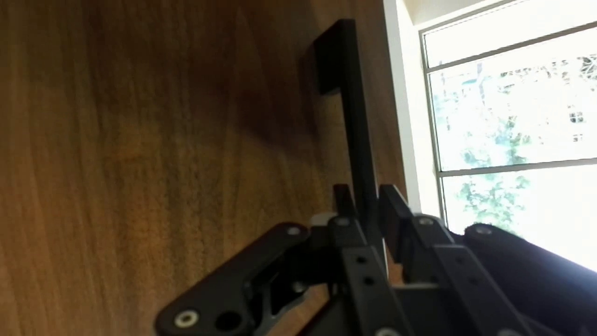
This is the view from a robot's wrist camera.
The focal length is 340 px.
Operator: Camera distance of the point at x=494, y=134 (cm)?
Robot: 253.4 cm
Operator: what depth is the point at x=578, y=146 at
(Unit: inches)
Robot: 86.6 in
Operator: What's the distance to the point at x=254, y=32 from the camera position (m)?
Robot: 0.186 m
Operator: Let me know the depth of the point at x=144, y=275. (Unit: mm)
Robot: 160 mm
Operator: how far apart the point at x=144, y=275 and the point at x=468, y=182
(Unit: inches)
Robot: 113.8 in
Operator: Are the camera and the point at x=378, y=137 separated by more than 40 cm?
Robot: No
